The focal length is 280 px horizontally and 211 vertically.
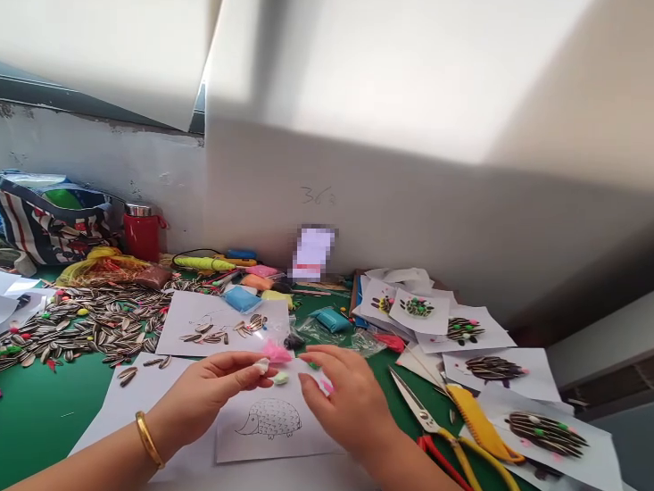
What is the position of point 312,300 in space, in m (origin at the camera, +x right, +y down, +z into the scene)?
(-0.033, 0.156, 0.588)

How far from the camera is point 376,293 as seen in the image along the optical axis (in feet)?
2.06

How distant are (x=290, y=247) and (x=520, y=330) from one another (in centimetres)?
71.9

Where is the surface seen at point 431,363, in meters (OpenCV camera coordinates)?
(0.174, 0.266, 0.484)

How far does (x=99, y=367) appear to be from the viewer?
0.31 m

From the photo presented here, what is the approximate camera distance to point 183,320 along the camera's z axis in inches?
16.43

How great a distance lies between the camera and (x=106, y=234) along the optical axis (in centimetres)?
51.8

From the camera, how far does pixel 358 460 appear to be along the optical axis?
24.9 centimetres

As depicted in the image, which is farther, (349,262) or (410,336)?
(349,262)

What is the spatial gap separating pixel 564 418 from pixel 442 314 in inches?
9.28

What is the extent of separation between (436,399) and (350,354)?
22.1 cm

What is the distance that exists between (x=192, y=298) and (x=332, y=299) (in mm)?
292

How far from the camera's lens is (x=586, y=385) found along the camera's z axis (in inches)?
26.60

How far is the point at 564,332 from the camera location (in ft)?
2.87

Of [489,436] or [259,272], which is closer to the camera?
[489,436]

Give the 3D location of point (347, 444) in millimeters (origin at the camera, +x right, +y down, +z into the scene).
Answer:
(21, 259, 251)

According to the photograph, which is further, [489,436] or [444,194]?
[444,194]

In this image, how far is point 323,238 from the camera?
646mm

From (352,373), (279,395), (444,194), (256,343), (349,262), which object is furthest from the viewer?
(349,262)

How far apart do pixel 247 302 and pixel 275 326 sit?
0.08 m

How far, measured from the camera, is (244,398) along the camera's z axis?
1.081ft

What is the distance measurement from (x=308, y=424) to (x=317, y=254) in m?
0.42

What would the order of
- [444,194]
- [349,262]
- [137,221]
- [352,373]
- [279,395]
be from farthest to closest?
[349,262] > [444,194] > [137,221] > [279,395] > [352,373]
